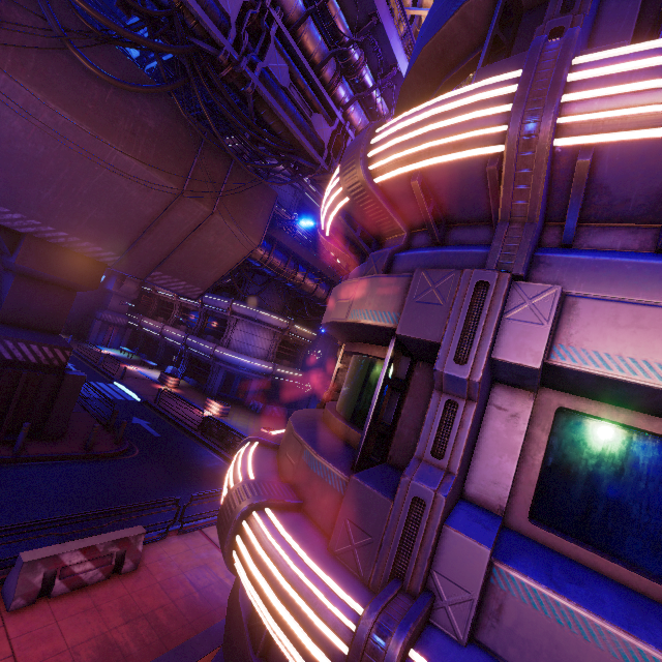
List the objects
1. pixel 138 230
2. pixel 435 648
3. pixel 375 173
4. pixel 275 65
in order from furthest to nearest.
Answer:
pixel 138 230, pixel 275 65, pixel 375 173, pixel 435 648

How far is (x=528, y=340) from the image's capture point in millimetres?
2871

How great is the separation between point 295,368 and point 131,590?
27984mm

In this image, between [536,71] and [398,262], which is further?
[398,262]

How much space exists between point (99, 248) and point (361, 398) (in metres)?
13.8

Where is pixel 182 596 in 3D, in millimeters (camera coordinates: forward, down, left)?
(8016, 6425, 3595)

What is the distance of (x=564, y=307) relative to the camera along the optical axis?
2.91m

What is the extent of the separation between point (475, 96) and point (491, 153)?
0.51m

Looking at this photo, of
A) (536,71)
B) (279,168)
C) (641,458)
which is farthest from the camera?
(279,168)

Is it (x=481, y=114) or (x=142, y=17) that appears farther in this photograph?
(x=142, y=17)

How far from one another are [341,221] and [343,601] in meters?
4.51

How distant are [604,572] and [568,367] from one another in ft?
5.62

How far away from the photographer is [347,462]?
12.7 feet

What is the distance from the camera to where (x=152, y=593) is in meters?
7.82

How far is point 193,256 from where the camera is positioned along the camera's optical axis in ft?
50.5

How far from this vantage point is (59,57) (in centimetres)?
925

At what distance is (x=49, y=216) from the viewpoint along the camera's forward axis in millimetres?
11758

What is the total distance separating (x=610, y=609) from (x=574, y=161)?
3442mm

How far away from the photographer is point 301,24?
1138 centimetres

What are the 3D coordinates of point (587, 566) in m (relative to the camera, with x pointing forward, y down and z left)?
(2.81, 2.00, -2.17)

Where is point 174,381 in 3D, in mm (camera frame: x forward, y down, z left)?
(29344, 4447, 13892)

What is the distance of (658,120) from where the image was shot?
2301 millimetres

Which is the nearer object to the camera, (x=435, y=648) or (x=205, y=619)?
(x=435, y=648)
